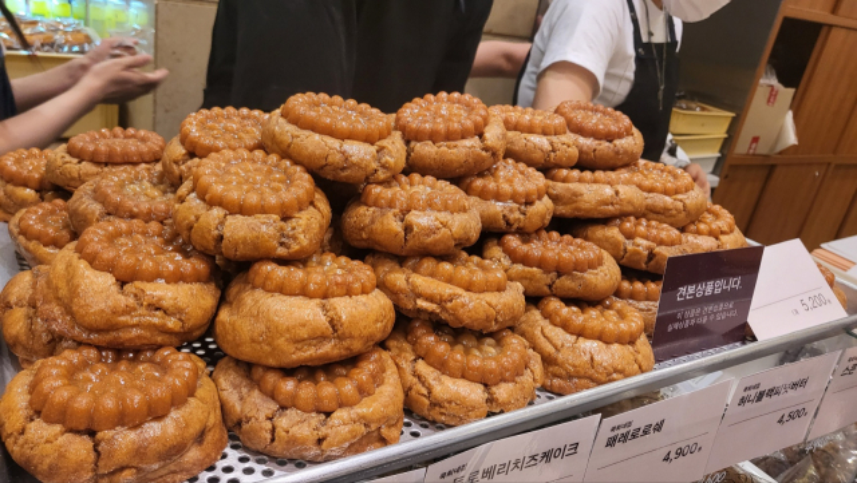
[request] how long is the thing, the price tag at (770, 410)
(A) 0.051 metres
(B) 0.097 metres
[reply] B
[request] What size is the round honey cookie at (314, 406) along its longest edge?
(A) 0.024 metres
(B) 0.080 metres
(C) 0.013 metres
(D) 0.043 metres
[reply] B
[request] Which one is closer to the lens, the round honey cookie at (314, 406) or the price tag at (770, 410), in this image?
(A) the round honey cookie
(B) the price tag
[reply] A
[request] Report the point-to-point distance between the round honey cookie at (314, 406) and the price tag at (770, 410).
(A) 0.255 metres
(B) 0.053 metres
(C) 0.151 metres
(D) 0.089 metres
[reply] A
